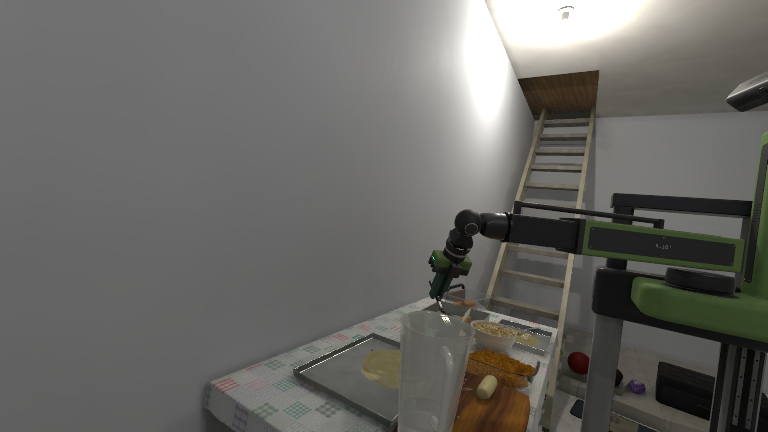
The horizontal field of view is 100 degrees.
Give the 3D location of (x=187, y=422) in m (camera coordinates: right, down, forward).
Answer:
(-0.403, 0.424, 0.661)

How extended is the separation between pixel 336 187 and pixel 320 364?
485mm

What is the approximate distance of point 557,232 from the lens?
84.5cm

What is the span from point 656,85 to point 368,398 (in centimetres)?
333.4

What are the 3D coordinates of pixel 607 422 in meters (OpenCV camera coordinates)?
(0.796, 0.735, 1.147)

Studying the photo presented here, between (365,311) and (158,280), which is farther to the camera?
(365,311)

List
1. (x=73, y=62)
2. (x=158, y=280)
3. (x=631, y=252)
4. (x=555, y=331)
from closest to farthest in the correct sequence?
(x=73, y=62), (x=158, y=280), (x=631, y=252), (x=555, y=331)

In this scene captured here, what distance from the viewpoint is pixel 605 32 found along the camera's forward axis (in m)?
2.046

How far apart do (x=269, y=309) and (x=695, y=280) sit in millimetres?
1126

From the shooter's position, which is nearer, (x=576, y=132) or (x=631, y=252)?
(x=631, y=252)

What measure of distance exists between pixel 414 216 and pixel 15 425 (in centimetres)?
121.3

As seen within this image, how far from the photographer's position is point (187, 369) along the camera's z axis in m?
0.649

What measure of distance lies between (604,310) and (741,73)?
8.351 ft

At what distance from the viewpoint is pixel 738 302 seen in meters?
0.803

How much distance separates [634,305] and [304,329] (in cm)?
108.7

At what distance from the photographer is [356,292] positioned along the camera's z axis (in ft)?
3.672

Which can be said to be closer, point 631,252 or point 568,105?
point 631,252

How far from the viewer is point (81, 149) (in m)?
0.479

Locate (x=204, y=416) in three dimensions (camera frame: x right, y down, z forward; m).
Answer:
(-0.385, 0.430, 0.692)

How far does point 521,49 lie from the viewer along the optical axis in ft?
7.735

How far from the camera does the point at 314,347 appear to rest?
0.895 m

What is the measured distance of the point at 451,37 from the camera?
1.556 meters

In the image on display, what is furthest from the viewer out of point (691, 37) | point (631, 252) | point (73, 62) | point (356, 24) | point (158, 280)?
point (691, 37)
